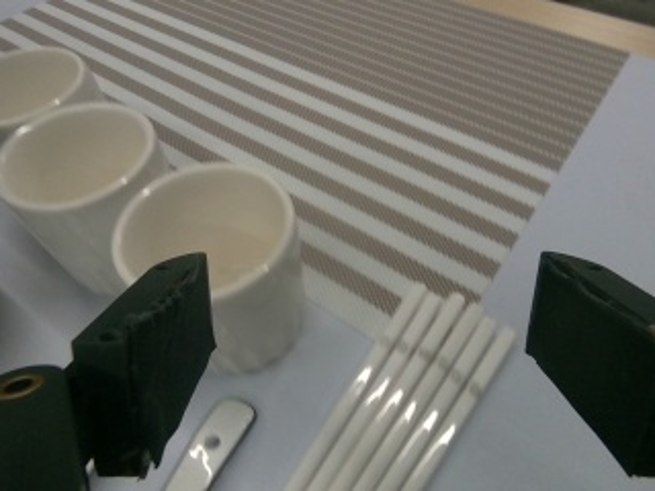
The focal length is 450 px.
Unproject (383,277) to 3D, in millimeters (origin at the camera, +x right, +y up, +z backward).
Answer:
(28, -16, -219)

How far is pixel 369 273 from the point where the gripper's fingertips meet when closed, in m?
0.109

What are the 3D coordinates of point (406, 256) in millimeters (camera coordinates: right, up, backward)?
(40, -6, -226)

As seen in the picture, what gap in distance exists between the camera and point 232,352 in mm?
169

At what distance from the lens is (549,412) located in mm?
180

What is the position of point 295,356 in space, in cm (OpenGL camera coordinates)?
(-1.4, -4.9, -19.6)

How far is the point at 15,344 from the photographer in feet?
0.666

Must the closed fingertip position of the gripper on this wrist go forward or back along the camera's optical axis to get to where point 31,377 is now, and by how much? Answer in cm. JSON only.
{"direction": "back", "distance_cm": 5.0}

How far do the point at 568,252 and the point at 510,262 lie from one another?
32 mm

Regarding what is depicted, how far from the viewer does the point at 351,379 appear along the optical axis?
189 millimetres

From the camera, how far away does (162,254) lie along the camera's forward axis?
0.573 ft

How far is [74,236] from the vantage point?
172 millimetres

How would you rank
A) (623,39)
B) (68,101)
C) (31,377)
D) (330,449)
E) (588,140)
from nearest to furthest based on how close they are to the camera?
(31,377) → (330,449) → (68,101) → (588,140) → (623,39)

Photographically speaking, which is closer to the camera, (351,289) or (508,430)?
(508,430)

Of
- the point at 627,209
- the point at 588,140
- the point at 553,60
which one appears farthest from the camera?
the point at 553,60

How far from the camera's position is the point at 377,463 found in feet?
0.551

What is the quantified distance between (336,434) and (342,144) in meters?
0.172

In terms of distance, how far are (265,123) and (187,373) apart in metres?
0.234

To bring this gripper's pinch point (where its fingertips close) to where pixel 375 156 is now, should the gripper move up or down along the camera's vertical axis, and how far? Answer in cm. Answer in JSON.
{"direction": "up", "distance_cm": 6.0}

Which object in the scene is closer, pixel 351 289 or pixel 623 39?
pixel 351 289

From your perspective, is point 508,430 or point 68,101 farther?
point 68,101

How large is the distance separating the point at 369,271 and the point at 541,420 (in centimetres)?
9.7

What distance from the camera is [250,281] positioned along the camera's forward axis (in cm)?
13.9

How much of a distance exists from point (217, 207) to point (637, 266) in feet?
0.673

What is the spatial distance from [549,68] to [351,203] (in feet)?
0.642

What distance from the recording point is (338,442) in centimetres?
17.2

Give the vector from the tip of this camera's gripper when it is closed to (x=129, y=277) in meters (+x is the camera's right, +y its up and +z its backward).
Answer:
(-0.073, -0.004, -0.030)
